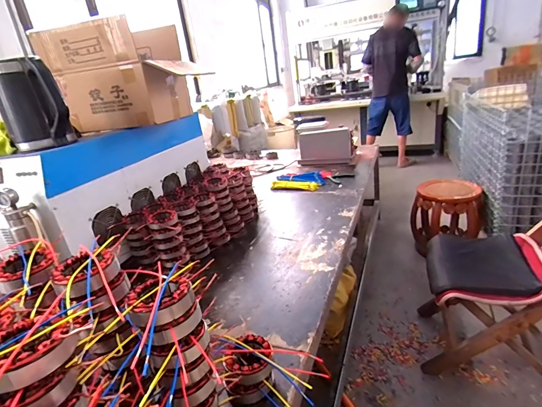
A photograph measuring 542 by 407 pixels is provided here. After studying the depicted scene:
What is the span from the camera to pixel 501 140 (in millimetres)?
1355

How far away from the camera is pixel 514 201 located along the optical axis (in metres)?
1.38

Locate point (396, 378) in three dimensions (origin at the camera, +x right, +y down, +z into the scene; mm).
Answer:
(445, 623, 1148)

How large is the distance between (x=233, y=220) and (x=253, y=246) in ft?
0.47

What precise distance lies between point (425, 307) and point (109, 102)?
143.6 centimetres

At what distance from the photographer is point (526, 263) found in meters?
1.05

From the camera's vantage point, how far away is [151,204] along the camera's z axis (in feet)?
3.60

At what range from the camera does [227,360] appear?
0.55m

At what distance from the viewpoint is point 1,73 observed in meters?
0.78

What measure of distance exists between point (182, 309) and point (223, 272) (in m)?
0.55

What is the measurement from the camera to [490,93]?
2010mm

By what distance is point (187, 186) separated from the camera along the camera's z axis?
4.070ft

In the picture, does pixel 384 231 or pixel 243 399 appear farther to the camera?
pixel 384 231

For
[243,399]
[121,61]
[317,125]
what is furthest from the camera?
[317,125]

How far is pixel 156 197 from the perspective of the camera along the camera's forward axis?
1153mm

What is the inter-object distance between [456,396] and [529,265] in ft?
1.59

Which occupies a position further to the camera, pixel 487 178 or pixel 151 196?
pixel 487 178

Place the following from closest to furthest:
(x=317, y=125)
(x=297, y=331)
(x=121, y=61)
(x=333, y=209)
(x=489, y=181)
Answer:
(x=297, y=331), (x=121, y=61), (x=333, y=209), (x=489, y=181), (x=317, y=125)

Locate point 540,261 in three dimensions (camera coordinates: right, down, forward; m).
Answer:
(0.861, 0.185, 1.025)

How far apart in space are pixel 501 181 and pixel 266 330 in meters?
1.24

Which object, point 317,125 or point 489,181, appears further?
point 317,125

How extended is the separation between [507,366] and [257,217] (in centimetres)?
104.7

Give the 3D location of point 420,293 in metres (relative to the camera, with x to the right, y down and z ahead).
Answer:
(0.693, 0.415, 1.492)
